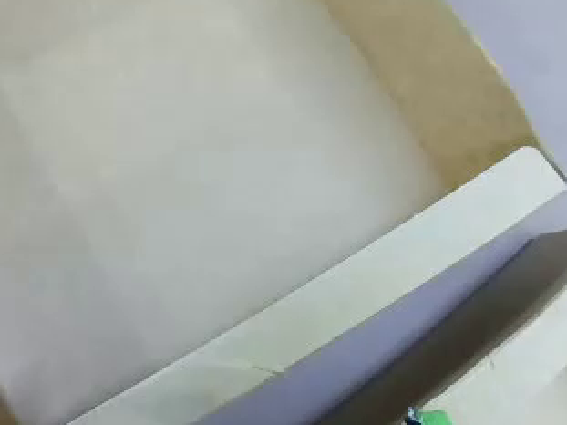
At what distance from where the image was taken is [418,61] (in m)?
0.212

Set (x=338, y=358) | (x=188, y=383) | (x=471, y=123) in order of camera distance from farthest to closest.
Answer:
(x=338, y=358) → (x=471, y=123) → (x=188, y=383)

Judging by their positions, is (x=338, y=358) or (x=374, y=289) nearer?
(x=374, y=289)

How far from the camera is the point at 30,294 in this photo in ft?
0.761

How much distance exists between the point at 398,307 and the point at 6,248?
147 mm

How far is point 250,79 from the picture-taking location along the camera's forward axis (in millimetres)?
249

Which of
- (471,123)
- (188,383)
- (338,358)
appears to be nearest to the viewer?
(188,383)

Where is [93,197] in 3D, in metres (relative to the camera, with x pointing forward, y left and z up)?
(0.239, 0.070, 0.006)

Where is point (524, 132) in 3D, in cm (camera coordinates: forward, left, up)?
(17.5, -6.7, 2.3)

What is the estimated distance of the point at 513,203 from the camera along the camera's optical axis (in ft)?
0.525

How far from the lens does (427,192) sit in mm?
244

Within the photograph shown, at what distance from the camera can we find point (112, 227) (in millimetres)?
238

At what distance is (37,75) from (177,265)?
3.75 inches

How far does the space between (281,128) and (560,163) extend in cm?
11.3

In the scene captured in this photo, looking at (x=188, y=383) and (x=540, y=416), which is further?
(x=540, y=416)

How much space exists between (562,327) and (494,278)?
0.287ft

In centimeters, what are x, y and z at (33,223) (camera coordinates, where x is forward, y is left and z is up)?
(23.7, 9.4, -0.3)

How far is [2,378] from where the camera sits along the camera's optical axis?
0.741 ft

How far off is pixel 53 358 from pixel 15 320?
2.1cm

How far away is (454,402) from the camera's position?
13.7 centimetres

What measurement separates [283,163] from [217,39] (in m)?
0.055

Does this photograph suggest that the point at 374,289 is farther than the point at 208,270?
No

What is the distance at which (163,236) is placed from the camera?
238 mm
